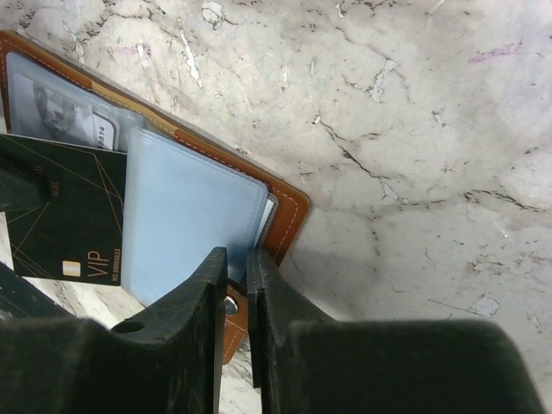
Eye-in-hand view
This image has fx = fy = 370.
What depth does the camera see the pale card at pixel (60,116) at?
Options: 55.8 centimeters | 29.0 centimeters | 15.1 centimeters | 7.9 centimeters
15.1 centimeters
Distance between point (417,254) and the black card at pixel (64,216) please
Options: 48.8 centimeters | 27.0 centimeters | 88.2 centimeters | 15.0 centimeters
15.0 centimeters
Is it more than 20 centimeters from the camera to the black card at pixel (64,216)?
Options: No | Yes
No
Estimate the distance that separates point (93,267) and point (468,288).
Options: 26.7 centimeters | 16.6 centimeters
16.6 centimeters
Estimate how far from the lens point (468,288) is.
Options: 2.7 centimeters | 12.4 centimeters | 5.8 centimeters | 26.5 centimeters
12.4 centimeters
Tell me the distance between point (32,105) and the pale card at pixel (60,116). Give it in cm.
1.6 centimeters
